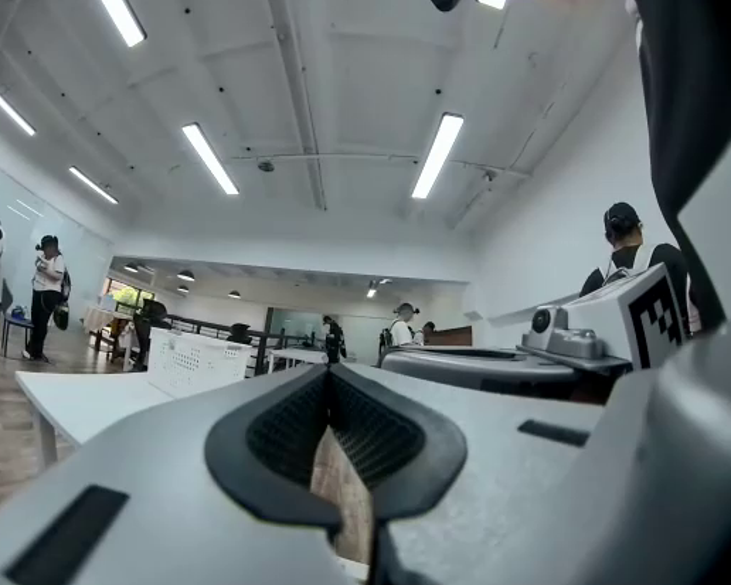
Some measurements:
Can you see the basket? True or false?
True.

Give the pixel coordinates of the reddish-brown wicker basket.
No reddish-brown wicker basket in view, so I can't say.

